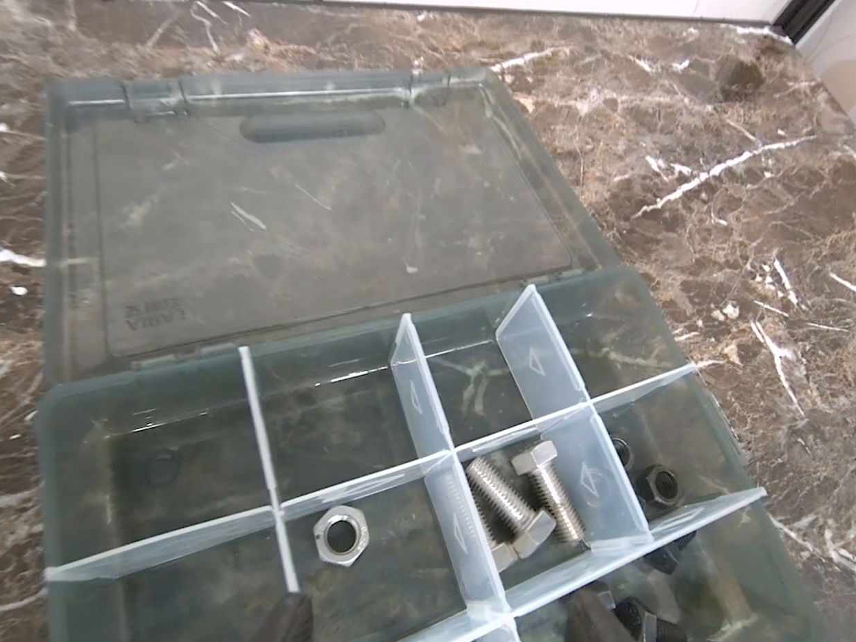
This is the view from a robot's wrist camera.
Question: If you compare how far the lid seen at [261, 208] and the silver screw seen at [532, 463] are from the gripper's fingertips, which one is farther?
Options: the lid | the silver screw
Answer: the lid

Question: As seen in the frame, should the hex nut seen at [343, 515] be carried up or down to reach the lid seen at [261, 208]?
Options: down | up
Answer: up

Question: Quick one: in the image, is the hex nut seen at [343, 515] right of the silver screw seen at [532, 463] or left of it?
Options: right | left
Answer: left

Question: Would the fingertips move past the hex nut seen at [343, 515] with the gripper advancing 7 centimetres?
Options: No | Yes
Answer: No

